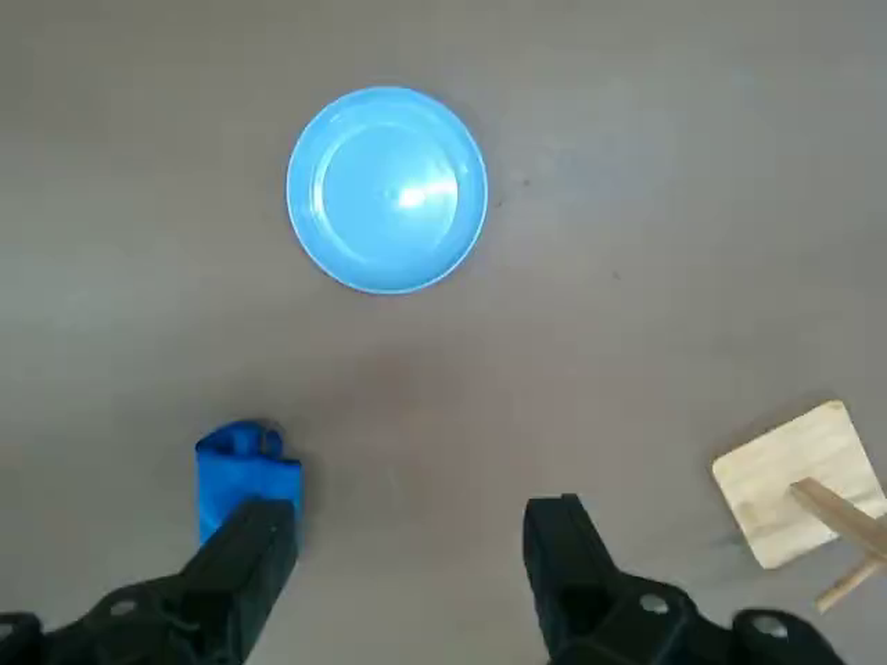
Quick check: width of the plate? ~198 millimeters
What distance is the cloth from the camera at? ~565 millimeters
